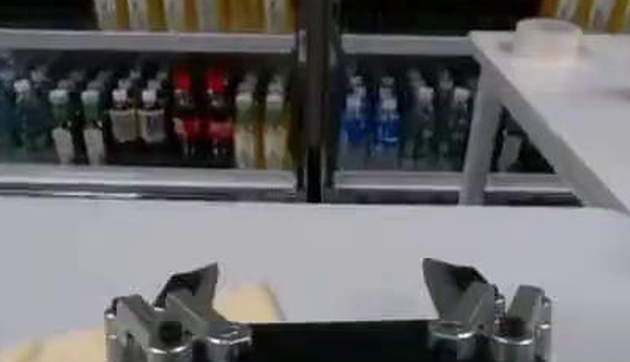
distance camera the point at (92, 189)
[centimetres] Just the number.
122.6
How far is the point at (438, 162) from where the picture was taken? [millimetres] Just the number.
1260
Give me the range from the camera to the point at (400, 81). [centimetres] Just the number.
129.7
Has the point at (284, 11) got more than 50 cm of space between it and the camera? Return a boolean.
true
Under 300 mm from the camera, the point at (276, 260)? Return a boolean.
false
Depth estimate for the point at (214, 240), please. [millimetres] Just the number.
398
